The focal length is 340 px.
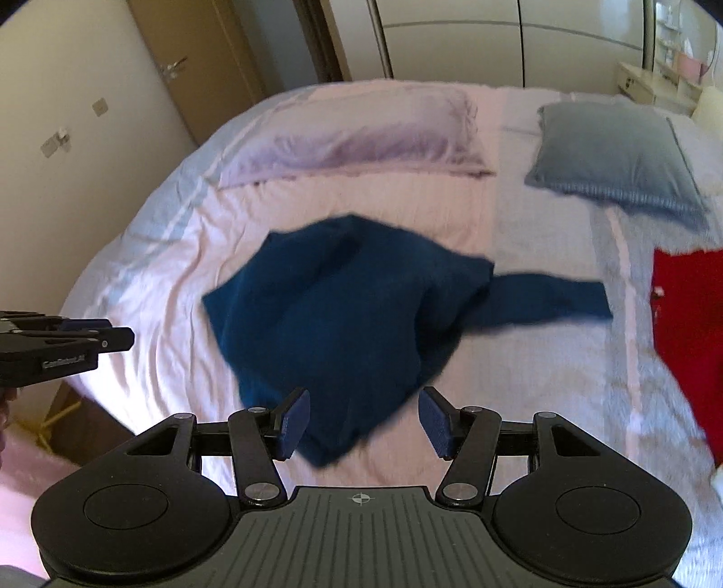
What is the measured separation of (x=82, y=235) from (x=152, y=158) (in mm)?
610

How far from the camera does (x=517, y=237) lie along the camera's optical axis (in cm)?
55.1

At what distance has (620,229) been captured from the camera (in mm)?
496

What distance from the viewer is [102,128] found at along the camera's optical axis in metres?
1.206

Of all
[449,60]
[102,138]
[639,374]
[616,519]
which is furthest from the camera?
[449,60]

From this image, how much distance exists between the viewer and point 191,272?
690mm

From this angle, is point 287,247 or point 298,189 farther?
point 298,189

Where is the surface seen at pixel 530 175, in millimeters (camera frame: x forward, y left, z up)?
(634, -365, 304)

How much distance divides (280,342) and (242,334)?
65 mm

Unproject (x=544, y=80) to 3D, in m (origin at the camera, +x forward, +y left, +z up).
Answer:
(1.390, -1.033, 1.333)

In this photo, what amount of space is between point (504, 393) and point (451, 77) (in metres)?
1.969

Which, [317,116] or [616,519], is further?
[317,116]

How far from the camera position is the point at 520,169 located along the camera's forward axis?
2.159 ft

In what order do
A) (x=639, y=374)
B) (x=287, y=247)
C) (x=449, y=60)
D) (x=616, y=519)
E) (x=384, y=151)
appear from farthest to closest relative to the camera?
(x=449, y=60), (x=384, y=151), (x=287, y=247), (x=639, y=374), (x=616, y=519)

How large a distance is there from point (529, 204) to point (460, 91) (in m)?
0.497

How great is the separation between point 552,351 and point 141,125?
2.142 m

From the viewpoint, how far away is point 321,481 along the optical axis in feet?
1.244

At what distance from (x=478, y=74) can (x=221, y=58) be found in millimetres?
1613

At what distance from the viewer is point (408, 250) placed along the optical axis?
567 mm

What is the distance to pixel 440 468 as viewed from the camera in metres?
0.365

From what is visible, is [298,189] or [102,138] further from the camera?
[102,138]

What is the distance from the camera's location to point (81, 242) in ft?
4.281

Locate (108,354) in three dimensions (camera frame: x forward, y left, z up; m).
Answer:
(0.560, 0.526, -0.081)
